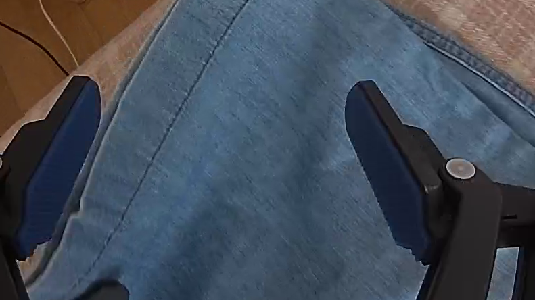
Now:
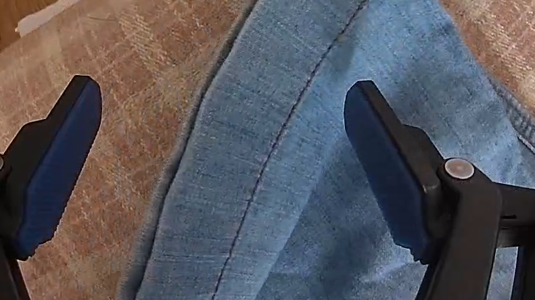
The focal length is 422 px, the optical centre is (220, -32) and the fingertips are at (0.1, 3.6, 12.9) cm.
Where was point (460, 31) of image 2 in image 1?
out of view
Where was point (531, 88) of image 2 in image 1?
[451, 17]
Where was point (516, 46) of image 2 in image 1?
out of view
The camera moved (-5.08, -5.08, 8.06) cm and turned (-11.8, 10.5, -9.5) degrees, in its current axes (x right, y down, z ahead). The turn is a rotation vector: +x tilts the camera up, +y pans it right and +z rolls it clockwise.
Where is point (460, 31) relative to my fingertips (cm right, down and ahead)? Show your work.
Same point in image 1: out of view, so can't triangulate
Estimated depth ~ 15.0 cm
Right of the camera ~ 9.7 cm
Down from the camera ~ 2.6 cm
Offset = (right, down, depth) - fingertips = (9.7, 2.6, 15.0) - (0.1, 3.6, 12.9) = (9.6, -1.0, 2.1) cm
Between the fingers? no
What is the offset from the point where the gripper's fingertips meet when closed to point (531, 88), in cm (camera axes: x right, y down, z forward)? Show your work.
Same point in image 1: (451, 17)
Lens distortion: too large to triangulate
Estimated depth ~ 13.5 cm
Right of the camera ~ 13.0 cm
Down from the camera ~ 5.1 cm
Offset = (right, down, depth) - fingertips = (13.0, 5.1, 13.5) - (0.1, 3.6, 12.9) = (12.9, 1.5, 0.6) cm
Between the fingers? no
